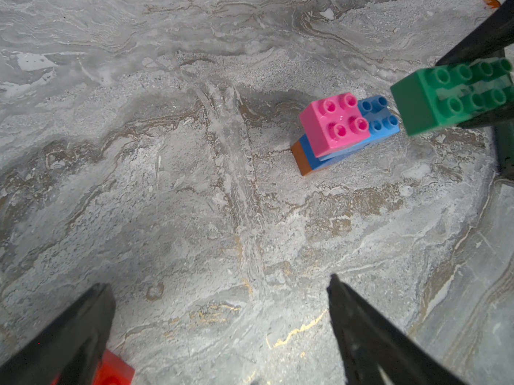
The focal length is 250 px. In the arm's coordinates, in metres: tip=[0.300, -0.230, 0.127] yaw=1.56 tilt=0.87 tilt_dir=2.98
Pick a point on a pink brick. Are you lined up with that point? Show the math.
Pink brick: at (333, 124)
Spot straight below the gripper: (198, 281)
Offset right in the picture ≈ 0.078 m
Offset up in the picture ≈ 0.091 m
Picture right, in the arm's axes = (cos(yaw), sin(yaw)) = (cos(1.56), sin(1.56)) = (0.011, 1.000)
Picture up, in the arm's axes = (-sin(yaw), cos(yaw)) = (-1.000, 0.011)
Move = offset right · picture right + offset up · picture up = 0.078 · (0.011, 1.000) + 0.091 · (-1.000, 0.011) = (-0.090, 0.079) m
Target = tip + move = (0.300, -0.230) + (-0.090, 0.079) = (0.210, -0.151) m
Length of the move = √((-0.090)² + 0.079²) = 0.120 m
Lined up (within 0.02 m)? 0.120 ≥ 0.02, so no
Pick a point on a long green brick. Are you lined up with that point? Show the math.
Long green brick: at (438, 101)
Spot straight below the gripper: (198, 281)
Offset right in the picture ≈ 0.125 m
Offset up in the picture ≈ 0.091 m
Picture right, in the arm's axes = (cos(yaw), sin(yaw)) = (cos(1.56), sin(1.56)) = (0.011, 1.000)
Picture up, in the arm's axes = (-sin(yaw), cos(yaw)) = (-1.000, 0.011)
Move = offset right · picture right + offset up · picture up = 0.125 · (0.011, 1.000) + 0.091 · (-1.000, 0.011) = (-0.090, 0.126) m
Target = tip + move = (0.300, -0.230) + (-0.090, 0.126) = (0.210, -0.104) m
Length of the move = √((-0.090)² + 0.126²) = 0.155 m
Lined up (within 0.02 m)? 0.155 ≥ 0.02, so no
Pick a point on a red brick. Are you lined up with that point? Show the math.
Red brick: at (113, 372)
Spot straight below the gripper: (198, 281)
Offset right in the picture ≈ -0.055 m
Offset up in the picture ≈ -0.050 m
Picture right, in the arm's axes = (cos(yaw), sin(yaw)) = (cos(1.56), sin(1.56)) = (0.011, 1.000)
Picture up, in the arm's axes = (-sin(yaw), cos(yaw)) = (-1.000, 0.011)
Move = offset right · picture right + offset up · picture up = -0.055 · (0.011, 1.000) + (-0.050) · (-1.000, 0.011) = (0.049, -0.056) m
Target = tip + move = (0.300, -0.230) + (0.049, -0.056) = (0.349, -0.286) m
Length of the move = √(0.049² + (-0.056)²) = 0.074 m
Lined up (within 0.02 m)? 0.074 ≥ 0.02, so no
